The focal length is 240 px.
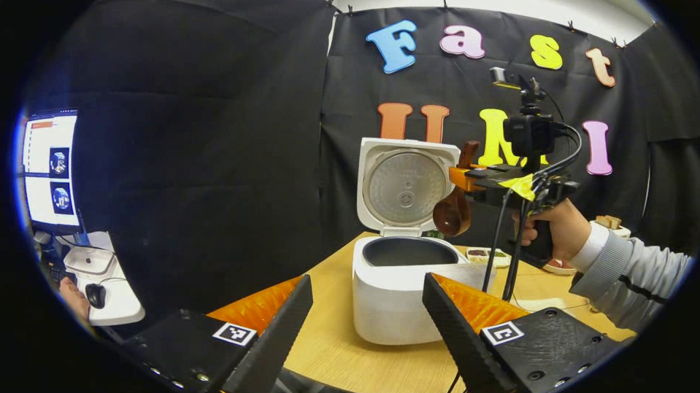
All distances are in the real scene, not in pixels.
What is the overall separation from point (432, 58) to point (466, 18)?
1.373 feet

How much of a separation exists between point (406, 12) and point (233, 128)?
121.4 cm

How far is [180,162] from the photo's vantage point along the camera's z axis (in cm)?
64.7

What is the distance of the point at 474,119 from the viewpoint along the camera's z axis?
0.917m

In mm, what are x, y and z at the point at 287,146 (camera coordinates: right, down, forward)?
(-276, -241, 963)

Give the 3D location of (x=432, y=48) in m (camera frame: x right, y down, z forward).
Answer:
(0.410, -0.873, 0.925)

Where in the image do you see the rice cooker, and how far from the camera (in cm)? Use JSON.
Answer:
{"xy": [406, 275], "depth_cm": 29.5}

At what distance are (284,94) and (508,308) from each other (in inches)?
41.64

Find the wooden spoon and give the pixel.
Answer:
[453,208]

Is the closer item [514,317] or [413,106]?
[514,317]

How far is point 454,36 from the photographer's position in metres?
0.865

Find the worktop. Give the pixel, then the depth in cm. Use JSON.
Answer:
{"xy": [340, 348], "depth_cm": 32.6}

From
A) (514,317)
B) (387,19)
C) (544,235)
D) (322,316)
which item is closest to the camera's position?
(514,317)

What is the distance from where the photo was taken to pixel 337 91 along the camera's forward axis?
107.8cm

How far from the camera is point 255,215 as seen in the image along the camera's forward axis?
0.902m

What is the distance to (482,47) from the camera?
0.824 metres

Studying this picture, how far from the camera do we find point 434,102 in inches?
38.37

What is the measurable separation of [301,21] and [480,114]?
1048mm

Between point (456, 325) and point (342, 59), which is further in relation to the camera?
point (342, 59)

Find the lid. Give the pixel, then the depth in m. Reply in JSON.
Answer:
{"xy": [406, 184], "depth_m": 0.495}

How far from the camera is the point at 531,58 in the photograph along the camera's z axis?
2.353ft
